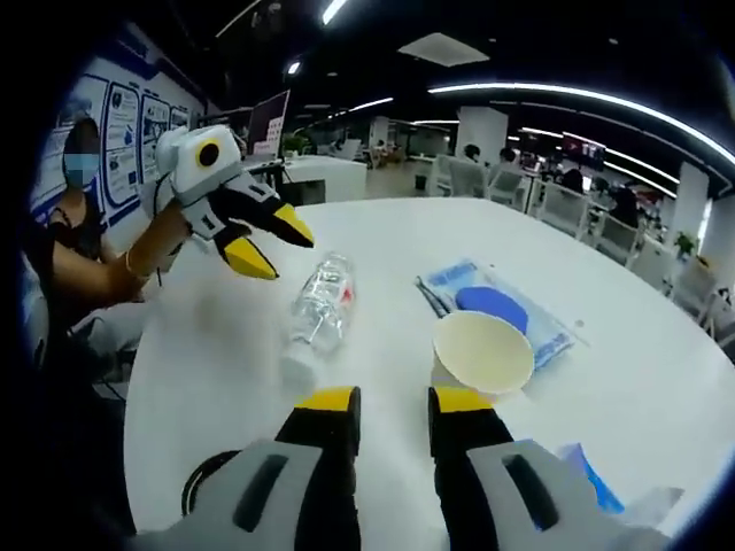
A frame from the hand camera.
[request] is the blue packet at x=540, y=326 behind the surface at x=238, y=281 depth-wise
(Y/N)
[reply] N
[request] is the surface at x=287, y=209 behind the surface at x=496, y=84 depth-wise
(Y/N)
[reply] N
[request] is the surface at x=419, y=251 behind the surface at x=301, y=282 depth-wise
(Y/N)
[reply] Y
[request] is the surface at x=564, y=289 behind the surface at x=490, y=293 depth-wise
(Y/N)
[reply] Y
